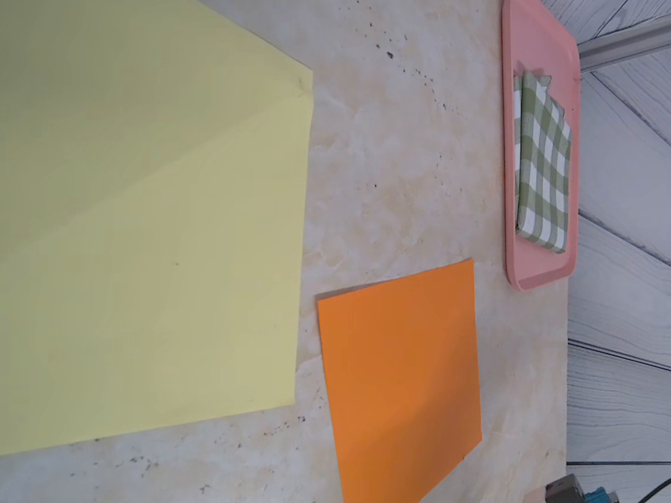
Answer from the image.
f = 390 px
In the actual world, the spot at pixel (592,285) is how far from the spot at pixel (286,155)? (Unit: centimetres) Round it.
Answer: 56 centimetres.
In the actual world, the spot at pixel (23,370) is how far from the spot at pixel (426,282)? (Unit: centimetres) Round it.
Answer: 25 centimetres.
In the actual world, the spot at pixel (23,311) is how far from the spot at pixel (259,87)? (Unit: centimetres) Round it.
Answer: 14 centimetres.
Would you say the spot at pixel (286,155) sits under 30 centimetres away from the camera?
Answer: Yep.
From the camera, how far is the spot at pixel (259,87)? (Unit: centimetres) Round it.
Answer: 24 centimetres.
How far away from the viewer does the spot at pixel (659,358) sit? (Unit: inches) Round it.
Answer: 20 inches.
